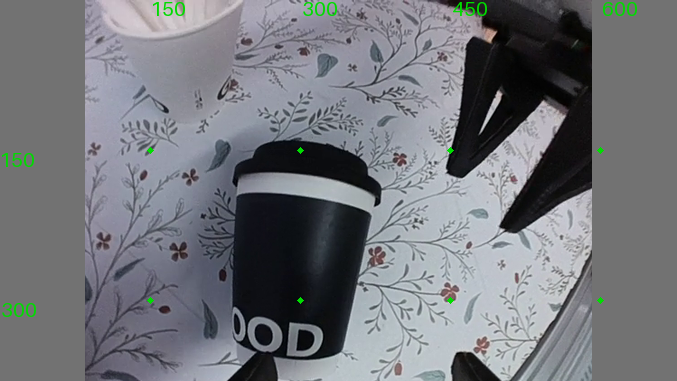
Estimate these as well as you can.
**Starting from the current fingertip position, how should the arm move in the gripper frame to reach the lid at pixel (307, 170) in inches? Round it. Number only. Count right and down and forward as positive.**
-1, -2, 3

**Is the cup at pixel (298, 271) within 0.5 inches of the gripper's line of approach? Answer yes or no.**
no

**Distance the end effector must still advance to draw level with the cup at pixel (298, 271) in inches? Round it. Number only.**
2

